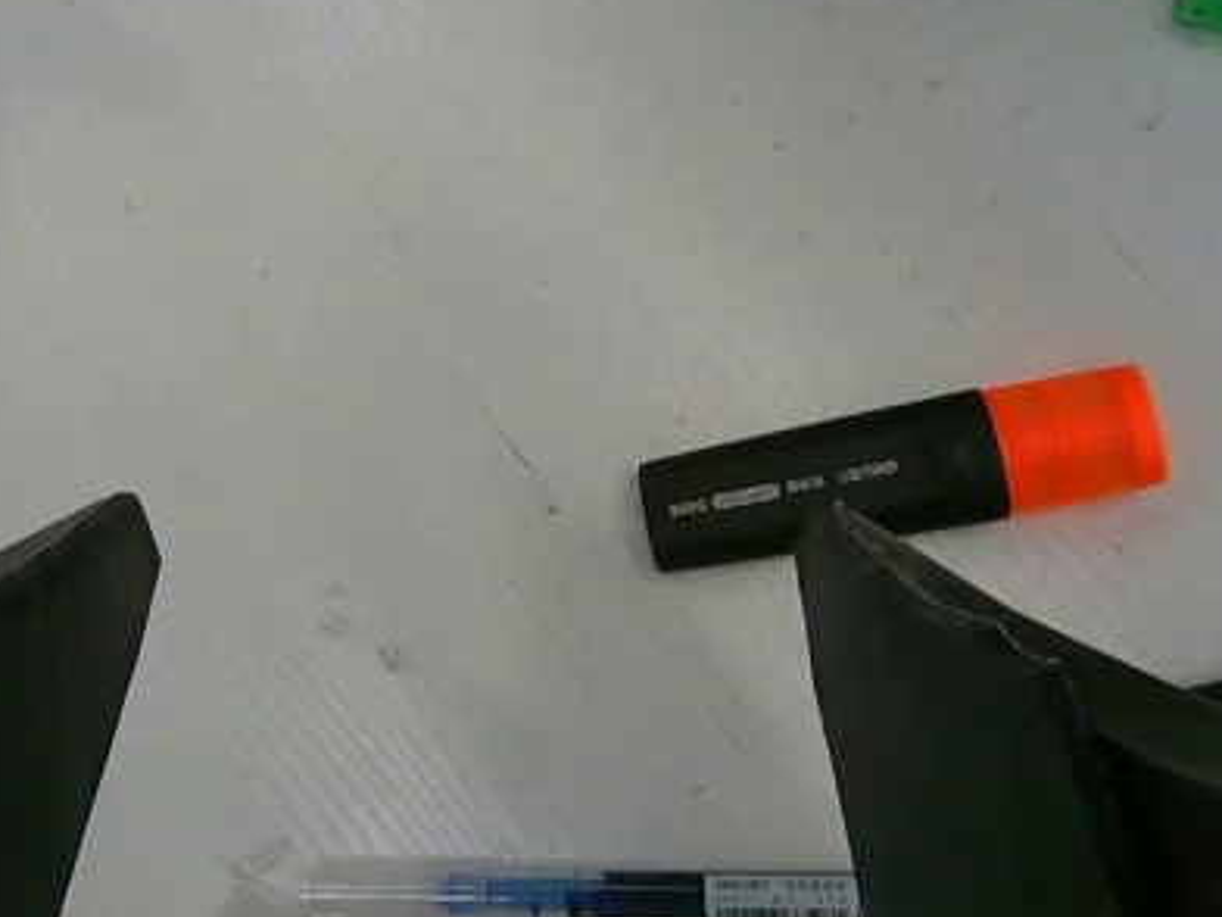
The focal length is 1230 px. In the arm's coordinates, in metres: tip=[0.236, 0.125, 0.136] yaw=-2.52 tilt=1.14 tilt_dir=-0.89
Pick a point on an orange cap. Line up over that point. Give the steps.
Orange cap: pixel (1080, 435)
Spot straight below the gripper: (565, 612)
Offset right in the image ≈ 0.106 m
Offset up in the image ≈ 0.033 m
Image right, in the arm's axes = (cos(yaw), sin(yaw)) = (cos(-2.52), sin(-2.52)) = (-0.813, -0.582)
Image up, in the arm's axes = (-sin(yaw), cos(yaw)) = (0.582, -0.813)
Move = offset right × image right + offset up × image up = 0.106 × (-0.813, -0.582) + 0.033 × (0.582, -0.813) = (-0.067, -0.089) m
Goal = tip + move = (0.236, 0.125) + (-0.067, -0.089) = (0.169, 0.036) m
Distance to move = √((-0.067)² + (-0.089)²) = 0.111 m
Lined up already (within 0.02 m)? 0.111 ≥ 0.02, so no
